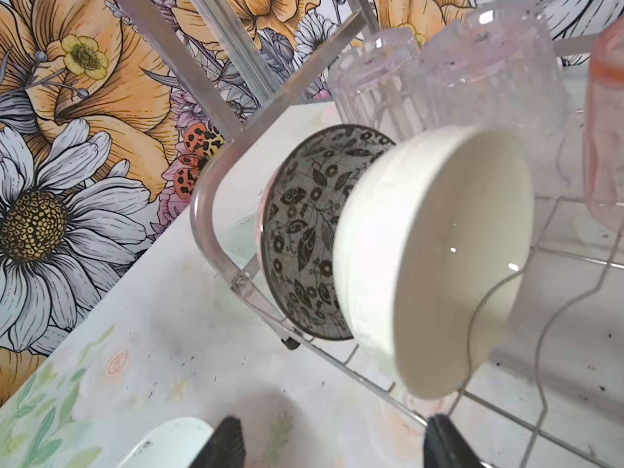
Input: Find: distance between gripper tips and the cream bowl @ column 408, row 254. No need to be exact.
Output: Approximately 0.06 metres.
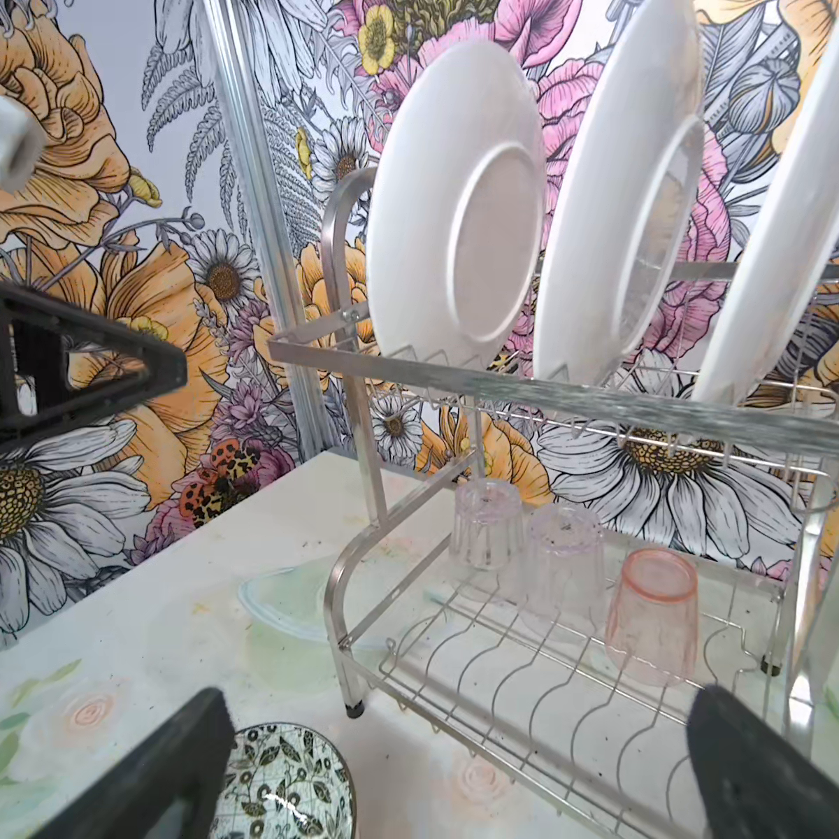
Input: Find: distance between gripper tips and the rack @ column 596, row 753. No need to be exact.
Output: Approximately 0.37 metres.
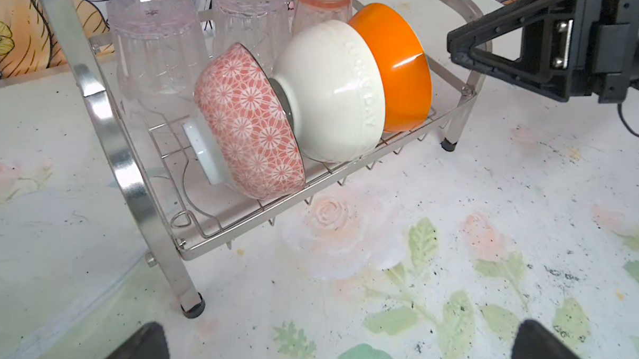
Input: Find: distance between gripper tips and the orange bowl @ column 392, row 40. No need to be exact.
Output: Approximately 0.24 metres.
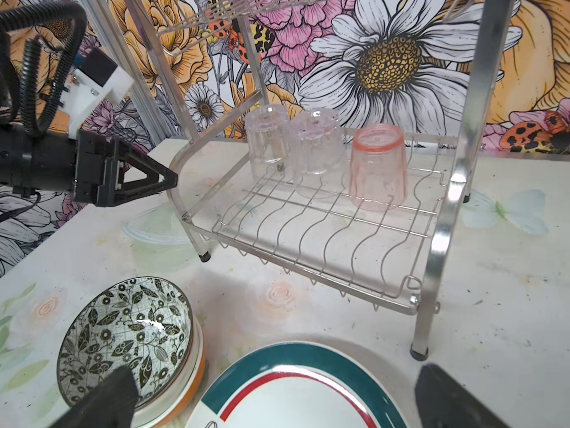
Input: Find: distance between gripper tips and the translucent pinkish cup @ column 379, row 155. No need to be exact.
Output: Approximately 0.27 metres.
